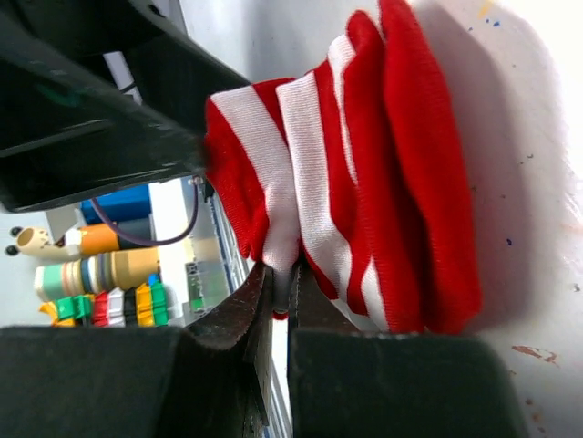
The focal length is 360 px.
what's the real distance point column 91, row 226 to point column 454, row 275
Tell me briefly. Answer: About 284.9 cm, straight-line.
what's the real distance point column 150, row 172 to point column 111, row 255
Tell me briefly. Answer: About 251.7 cm, straight-line.
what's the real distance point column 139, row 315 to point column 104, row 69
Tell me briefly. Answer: About 220.5 cm, straight-line.
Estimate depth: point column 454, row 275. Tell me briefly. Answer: It's about 7.3 cm away.
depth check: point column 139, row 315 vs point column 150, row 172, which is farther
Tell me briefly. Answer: Point column 139, row 315 is the more distant one.
